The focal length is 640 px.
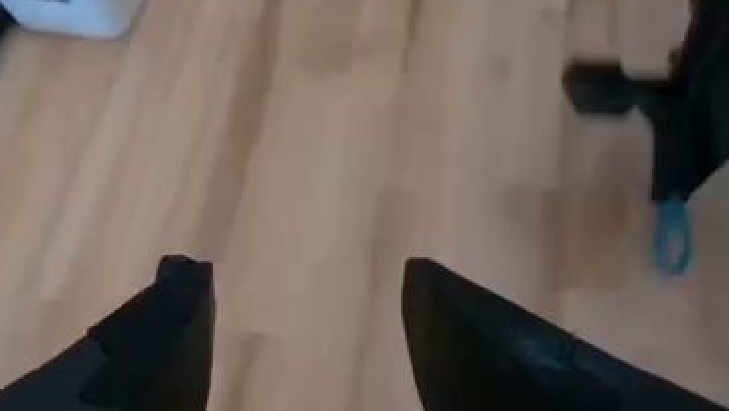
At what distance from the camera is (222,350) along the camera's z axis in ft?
1.524

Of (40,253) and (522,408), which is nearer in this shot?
(522,408)

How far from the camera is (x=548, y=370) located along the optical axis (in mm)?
72

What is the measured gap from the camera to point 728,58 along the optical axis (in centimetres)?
40.4

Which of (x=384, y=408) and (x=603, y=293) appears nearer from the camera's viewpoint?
(x=384, y=408)

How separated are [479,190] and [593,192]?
0.089 m

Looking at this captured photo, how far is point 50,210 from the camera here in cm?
50.1

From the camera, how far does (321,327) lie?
478 mm

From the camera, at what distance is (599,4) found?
24.78 inches

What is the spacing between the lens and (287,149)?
21.34 inches

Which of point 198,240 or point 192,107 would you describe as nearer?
point 198,240

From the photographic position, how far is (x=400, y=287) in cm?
49.7

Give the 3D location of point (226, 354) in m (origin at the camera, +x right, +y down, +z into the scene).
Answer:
(-0.102, 0.110, 0.464)

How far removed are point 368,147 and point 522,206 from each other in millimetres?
131

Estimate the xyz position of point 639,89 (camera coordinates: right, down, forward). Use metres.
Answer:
(0.182, -0.079, 0.463)

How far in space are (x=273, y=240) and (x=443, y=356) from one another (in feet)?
1.380

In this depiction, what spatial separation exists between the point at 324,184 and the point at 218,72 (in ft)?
0.499
